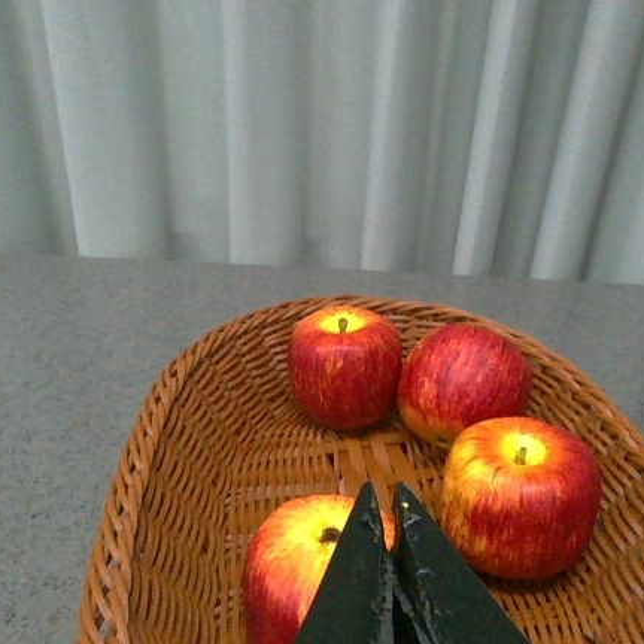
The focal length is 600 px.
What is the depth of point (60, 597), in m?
0.276
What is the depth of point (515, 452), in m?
0.263
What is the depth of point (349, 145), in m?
0.606
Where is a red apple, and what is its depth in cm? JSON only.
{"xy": [519, 503], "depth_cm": 24.0}
